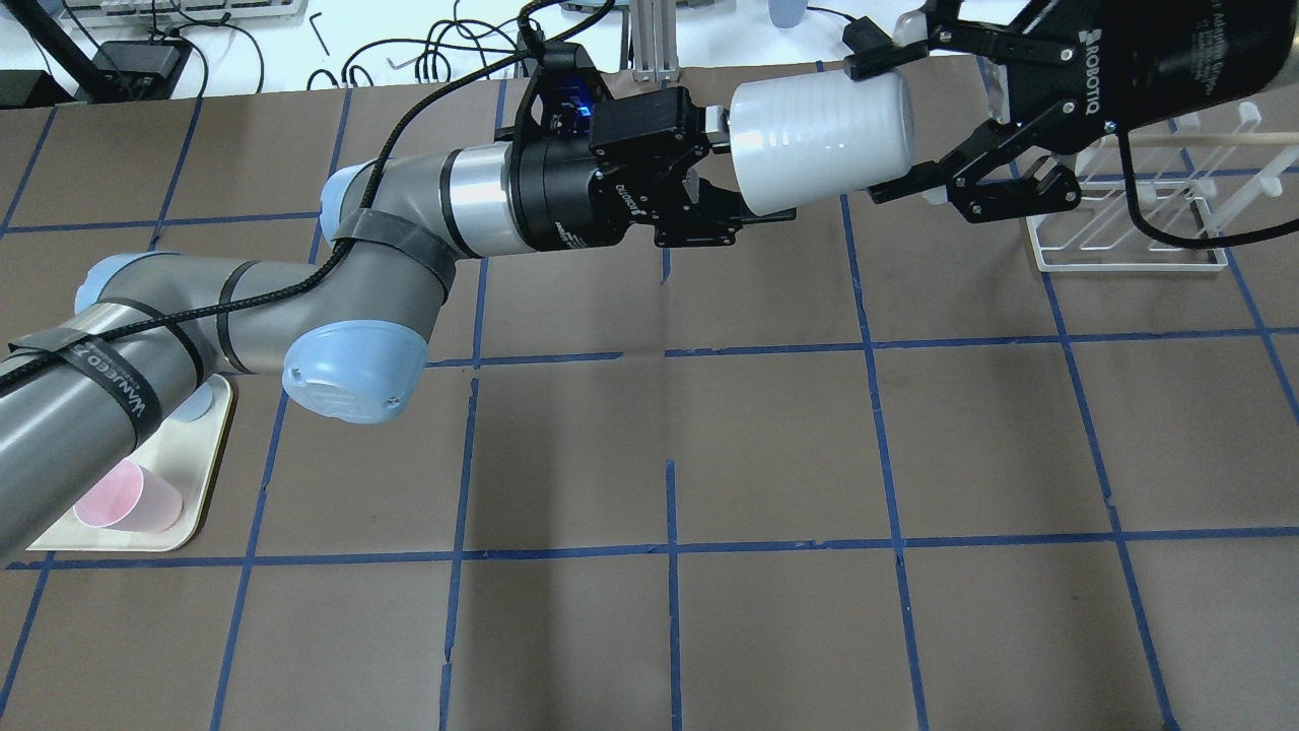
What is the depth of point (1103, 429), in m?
0.815
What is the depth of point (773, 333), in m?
0.890
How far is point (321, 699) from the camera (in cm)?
74.2
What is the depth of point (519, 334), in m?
0.908
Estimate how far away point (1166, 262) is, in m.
0.895
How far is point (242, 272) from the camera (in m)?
0.446
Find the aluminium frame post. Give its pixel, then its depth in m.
(655, 27), 0.979 m
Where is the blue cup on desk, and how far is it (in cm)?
(785, 14), 119.0 cm
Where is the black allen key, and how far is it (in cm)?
(312, 19), 129.0 cm
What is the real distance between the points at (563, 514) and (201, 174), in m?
0.760
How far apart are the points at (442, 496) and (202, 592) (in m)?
0.282
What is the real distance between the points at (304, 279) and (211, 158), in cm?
80.2
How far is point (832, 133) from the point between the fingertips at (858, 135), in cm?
2.8
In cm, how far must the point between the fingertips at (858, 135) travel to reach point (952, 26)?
6.5
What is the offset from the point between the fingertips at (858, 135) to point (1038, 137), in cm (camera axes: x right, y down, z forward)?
8.5, 0.8, -2.0
